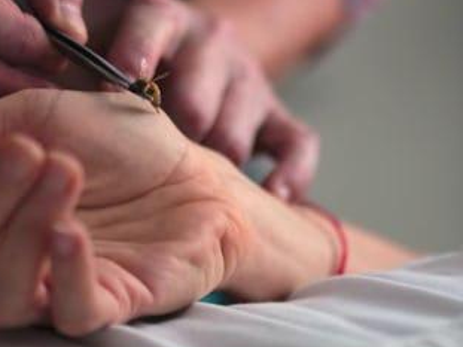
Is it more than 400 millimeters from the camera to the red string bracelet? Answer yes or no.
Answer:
Yes.
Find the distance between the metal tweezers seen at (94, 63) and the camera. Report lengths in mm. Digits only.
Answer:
510
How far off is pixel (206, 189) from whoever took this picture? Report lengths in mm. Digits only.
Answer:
514
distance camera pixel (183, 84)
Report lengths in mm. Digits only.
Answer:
608
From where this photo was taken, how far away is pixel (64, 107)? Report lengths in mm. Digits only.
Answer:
488
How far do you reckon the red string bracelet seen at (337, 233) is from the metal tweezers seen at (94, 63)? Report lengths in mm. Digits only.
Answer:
171
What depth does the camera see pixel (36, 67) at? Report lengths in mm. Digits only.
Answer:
530
